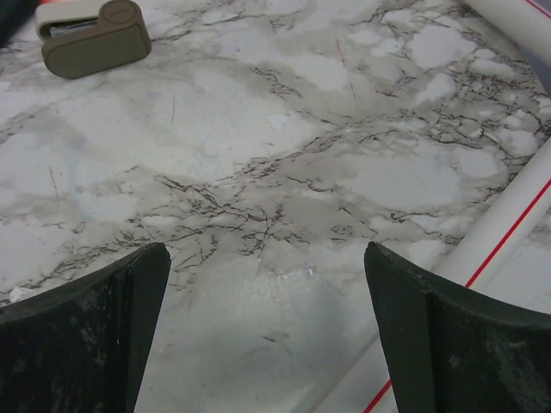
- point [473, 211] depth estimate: 21.6 centimetres
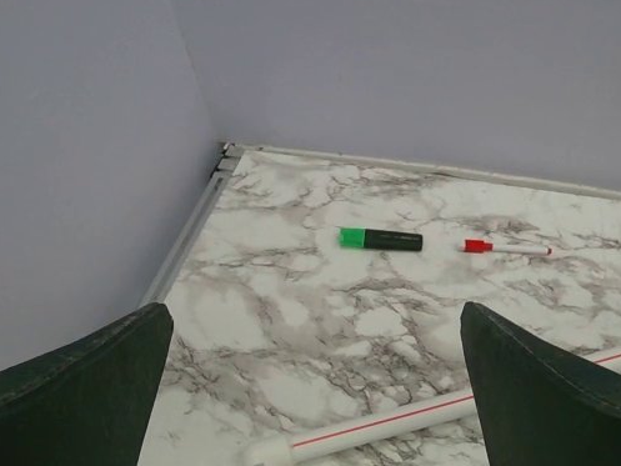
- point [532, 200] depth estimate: 64.1 centimetres
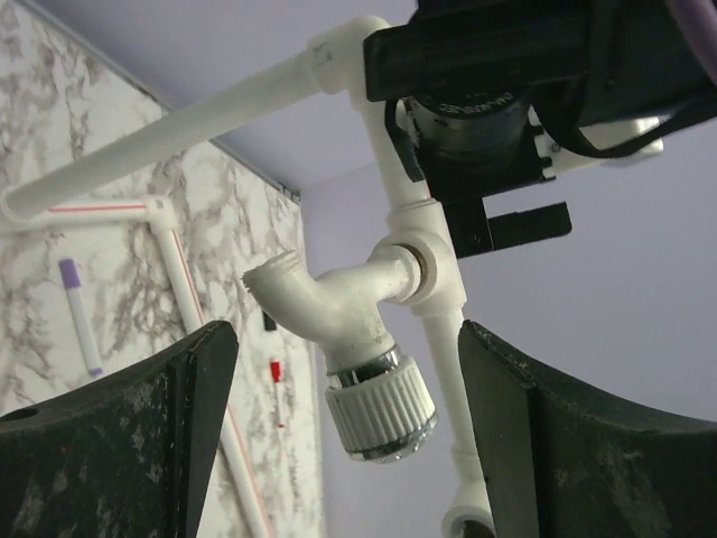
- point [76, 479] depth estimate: 6.7 centimetres
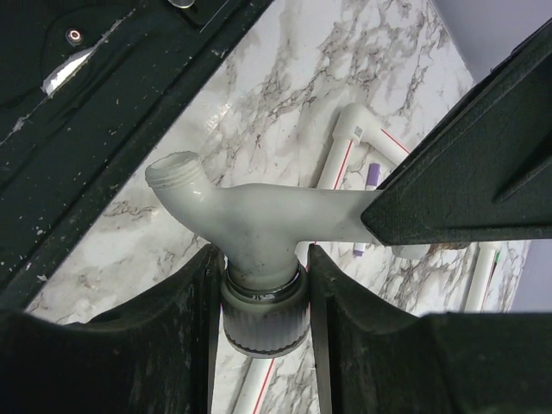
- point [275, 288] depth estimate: 12.3 centimetres
